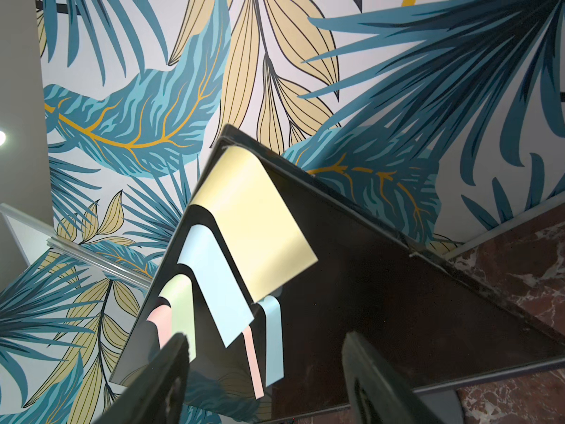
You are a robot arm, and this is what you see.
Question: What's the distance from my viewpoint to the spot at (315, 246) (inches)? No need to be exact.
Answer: 6 inches or so.

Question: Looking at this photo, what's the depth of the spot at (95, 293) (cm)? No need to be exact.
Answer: It's about 78 centimeters away.

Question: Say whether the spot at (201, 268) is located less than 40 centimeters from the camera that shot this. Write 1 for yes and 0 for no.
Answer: 1

